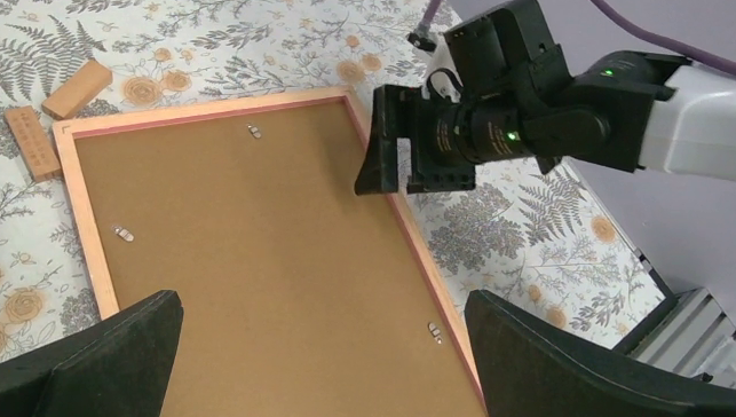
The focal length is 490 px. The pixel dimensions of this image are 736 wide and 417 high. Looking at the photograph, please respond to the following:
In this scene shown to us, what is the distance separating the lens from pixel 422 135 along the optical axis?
469 mm

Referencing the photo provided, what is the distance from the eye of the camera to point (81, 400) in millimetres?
83

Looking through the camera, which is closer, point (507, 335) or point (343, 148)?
point (507, 335)

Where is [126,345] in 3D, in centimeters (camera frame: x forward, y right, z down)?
(10.2, -5.3, 3.0)

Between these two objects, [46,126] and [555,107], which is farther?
[46,126]

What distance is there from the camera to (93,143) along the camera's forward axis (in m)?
0.467

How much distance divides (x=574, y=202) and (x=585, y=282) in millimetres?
119

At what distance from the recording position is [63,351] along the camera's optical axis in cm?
8.8

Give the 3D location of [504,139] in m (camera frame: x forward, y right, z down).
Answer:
(0.401, 0.107, -0.054)

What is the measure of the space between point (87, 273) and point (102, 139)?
13.8 centimetres

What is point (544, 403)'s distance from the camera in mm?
97

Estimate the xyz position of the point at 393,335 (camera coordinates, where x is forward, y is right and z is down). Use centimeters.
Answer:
(50.4, 2.5, 13.0)

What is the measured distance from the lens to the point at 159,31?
564 millimetres

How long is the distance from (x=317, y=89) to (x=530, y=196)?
31.7cm

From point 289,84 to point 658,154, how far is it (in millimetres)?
411

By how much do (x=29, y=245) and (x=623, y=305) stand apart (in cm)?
68.8

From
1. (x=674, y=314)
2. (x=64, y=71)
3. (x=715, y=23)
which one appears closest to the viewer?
(x=64, y=71)

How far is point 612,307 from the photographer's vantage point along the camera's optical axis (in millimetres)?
652

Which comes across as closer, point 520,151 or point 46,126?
point 520,151

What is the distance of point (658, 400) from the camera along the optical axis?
0.066 meters

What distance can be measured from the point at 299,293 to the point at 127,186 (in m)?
0.197

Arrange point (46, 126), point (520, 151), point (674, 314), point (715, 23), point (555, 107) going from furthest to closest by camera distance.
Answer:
point (674, 314)
point (715, 23)
point (46, 126)
point (520, 151)
point (555, 107)

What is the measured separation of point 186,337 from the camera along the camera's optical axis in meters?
0.423
